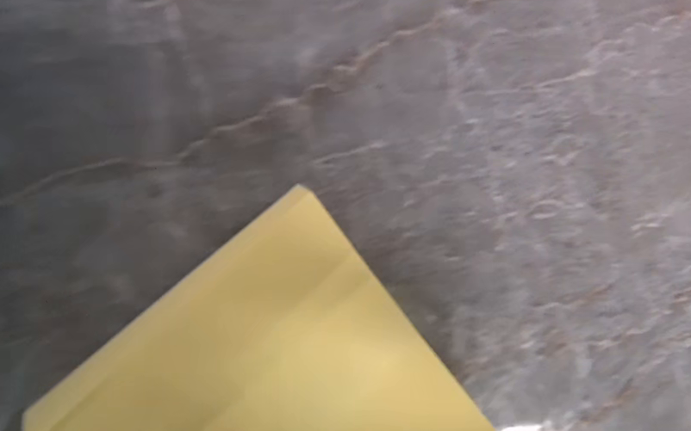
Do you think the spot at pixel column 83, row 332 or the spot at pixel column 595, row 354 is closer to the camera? The spot at pixel column 83, row 332
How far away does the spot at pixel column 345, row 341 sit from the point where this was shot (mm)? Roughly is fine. Approximately 104 mm
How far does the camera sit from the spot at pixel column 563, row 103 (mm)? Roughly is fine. Approximately 112 mm
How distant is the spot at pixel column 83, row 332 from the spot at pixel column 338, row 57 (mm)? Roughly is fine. Approximately 58 mm
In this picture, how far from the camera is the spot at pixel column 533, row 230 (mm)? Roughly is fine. Approximately 114 mm
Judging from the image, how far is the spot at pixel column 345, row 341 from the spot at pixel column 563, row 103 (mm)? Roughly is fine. Approximately 62 mm
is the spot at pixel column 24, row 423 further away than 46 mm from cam Yes
